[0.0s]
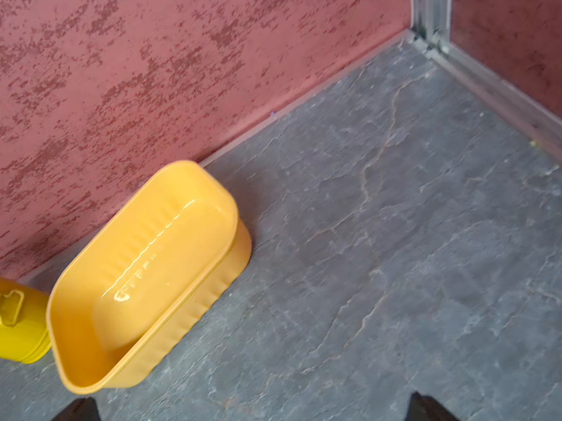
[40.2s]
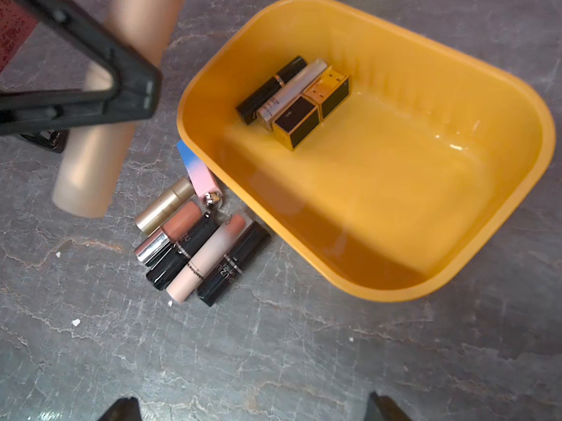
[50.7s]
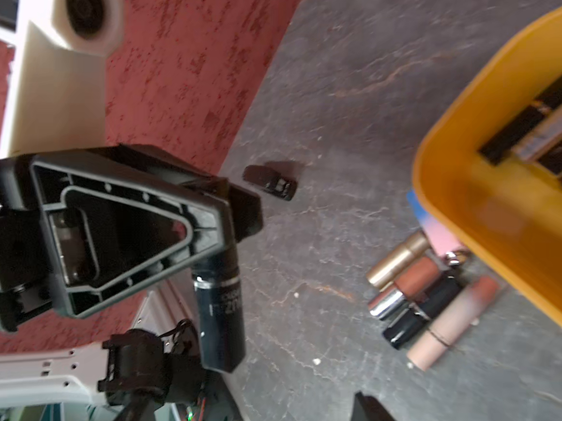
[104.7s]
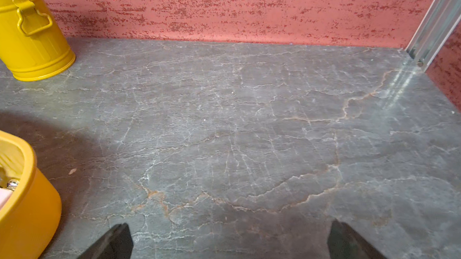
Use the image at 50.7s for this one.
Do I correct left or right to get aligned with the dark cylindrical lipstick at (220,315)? Left.
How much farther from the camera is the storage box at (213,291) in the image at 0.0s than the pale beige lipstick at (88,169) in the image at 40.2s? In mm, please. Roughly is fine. 224 mm.
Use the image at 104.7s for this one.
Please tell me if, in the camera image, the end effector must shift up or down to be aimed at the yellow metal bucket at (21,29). Up.
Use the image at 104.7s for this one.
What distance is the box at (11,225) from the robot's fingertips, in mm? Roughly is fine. Approximately 145 mm.
